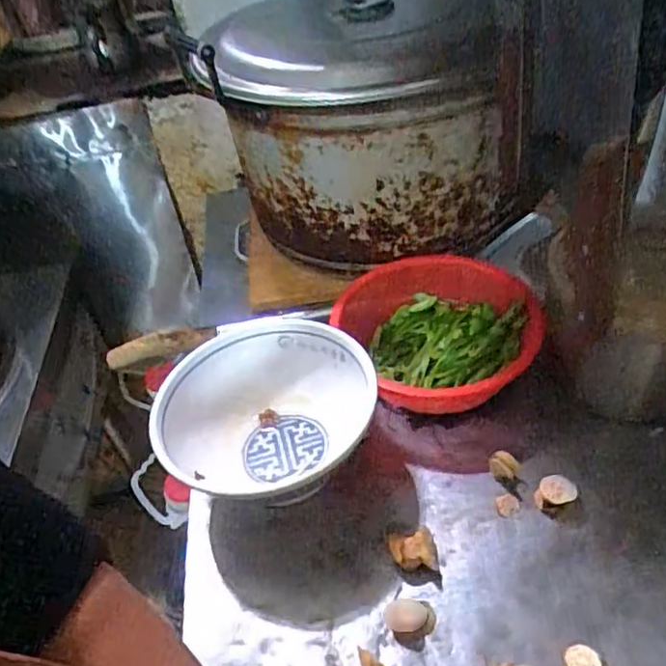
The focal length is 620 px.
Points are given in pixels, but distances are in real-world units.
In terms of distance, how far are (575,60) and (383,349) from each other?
334 millimetres

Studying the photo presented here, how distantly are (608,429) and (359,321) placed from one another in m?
0.293

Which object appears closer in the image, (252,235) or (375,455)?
(375,455)

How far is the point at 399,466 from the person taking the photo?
23.14 inches

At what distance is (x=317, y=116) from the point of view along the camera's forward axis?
62.9 cm

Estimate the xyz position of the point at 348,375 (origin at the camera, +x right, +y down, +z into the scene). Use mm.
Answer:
(15, 41, 591)

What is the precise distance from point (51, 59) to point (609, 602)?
3.805 feet

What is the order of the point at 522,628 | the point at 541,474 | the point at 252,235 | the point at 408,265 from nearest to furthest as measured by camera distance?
the point at 522,628
the point at 541,474
the point at 408,265
the point at 252,235

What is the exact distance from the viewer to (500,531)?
52.4cm

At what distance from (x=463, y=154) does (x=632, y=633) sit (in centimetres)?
47.3

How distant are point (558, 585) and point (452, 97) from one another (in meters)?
0.458

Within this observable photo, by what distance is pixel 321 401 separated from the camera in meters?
0.604

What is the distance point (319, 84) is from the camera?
0.622 meters

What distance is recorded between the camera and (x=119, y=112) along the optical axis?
1003mm

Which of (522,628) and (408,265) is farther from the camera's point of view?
(408,265)

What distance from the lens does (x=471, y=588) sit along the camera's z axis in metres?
0.489

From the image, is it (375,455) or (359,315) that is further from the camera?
(359,315)

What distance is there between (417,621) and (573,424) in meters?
0.230

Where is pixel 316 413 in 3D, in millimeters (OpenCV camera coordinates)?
(-16, 79, 607)

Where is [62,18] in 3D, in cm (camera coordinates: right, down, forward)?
(-43.5, -50.5, 100.5)

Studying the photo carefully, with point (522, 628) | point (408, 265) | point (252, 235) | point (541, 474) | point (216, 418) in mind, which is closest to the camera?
point (522, 628)

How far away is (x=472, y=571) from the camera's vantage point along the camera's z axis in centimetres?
50.1

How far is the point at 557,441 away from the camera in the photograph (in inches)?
22.12
